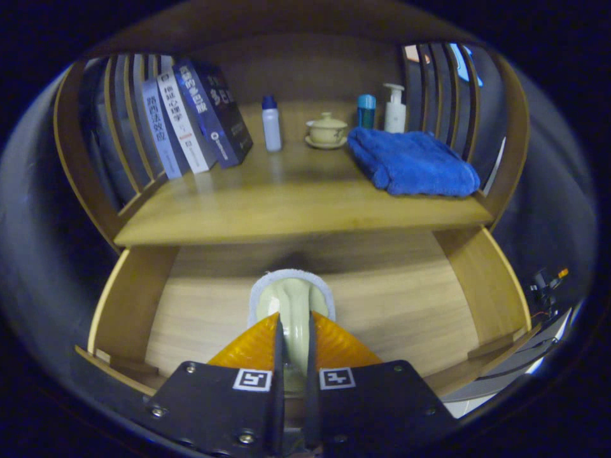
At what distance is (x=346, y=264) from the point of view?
0.312 meters

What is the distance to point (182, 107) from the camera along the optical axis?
23.6 centimetres

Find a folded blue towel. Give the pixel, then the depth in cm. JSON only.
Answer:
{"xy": [410, 162], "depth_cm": 23.0}

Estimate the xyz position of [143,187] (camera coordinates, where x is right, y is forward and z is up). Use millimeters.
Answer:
(-265, 262, 82)

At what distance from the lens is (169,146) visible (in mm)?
282

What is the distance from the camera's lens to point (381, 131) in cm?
32.3

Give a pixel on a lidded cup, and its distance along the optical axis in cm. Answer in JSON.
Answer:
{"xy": [326, 130], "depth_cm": 34.6}

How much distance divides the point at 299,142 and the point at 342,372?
1.597 ft

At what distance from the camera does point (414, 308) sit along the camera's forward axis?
0.790 feet

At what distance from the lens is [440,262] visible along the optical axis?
29.9cm

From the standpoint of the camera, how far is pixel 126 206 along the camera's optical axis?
22.8cm

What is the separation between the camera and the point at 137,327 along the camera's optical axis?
185 millimetres

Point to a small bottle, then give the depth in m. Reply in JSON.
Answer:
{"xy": [271, 124], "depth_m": 0.341}

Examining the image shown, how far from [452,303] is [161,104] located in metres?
0.590

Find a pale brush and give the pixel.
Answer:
[293, 299]

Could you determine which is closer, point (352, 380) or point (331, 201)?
point (352, 380)

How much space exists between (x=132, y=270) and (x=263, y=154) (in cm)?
33.5

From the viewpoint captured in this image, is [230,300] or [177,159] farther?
[177,159]

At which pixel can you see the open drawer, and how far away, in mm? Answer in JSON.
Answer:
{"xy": [394, 305], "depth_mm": 249}

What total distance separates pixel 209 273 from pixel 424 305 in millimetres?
332

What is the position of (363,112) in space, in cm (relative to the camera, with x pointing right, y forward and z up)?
(11.5, 33.6, 26.1)

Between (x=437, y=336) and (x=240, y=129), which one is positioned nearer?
(x=437, y=336)
